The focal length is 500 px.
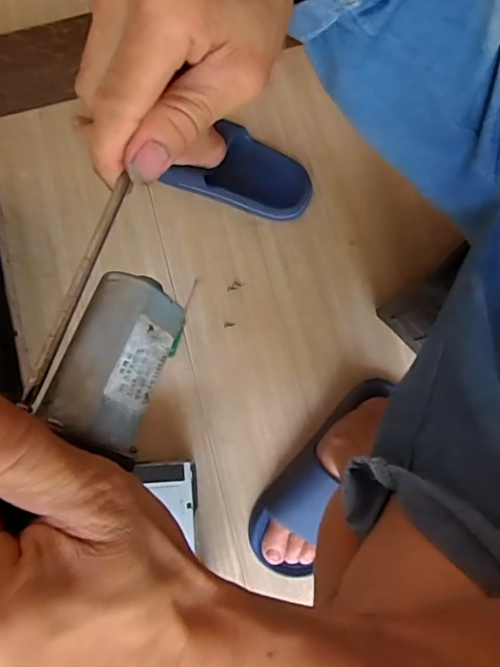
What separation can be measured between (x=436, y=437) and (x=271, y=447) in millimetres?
376

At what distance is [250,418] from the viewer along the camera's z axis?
0.695 metres

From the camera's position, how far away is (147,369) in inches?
7.91

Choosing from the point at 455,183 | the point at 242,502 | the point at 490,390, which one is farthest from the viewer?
the point at 242,502

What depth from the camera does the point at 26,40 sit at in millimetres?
725

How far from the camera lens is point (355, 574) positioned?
13.32 inches

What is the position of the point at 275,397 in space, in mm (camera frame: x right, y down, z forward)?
(32, 84, 705)

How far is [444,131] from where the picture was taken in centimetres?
43.5

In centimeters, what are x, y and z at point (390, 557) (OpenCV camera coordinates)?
(8.4, 13.6, 32.9)

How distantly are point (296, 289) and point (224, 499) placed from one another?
0.312 meters

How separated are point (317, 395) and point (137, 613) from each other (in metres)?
0.571

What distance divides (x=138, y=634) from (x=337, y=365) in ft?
1.946

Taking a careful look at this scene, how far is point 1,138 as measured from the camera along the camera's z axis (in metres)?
0.722

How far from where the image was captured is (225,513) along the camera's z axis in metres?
0.682

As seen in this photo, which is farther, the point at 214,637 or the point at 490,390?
the point at 490,390

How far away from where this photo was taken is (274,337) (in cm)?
72.7

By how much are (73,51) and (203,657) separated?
0.842 m

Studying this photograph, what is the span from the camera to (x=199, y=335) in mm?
697

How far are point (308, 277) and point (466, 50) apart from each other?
1.348ft

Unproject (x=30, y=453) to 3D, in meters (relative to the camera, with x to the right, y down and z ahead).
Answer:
(-0.065, 0.034, 0.144)

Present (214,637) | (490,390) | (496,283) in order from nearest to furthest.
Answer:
(214,637), (490,390), (496,283)

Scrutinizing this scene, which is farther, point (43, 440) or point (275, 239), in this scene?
point (275, 239)

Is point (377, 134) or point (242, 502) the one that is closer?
point (377, 134)
